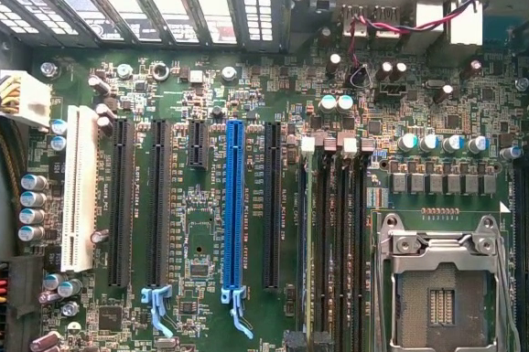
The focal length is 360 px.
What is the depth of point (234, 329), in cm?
19.7
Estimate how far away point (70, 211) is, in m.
0.184
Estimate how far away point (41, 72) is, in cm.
20.0
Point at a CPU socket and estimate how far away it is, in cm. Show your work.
Location: (445, 299)
Endpoints: (374, 304), (508, 308)
Apparent size = √((508 − 374)² + (308 − 304)²) = 134 px
Real size ≈ 7.7 cm
Distance = focal length × real size / apparent size = 360 × 7.7 / 134 = 20.7 cm
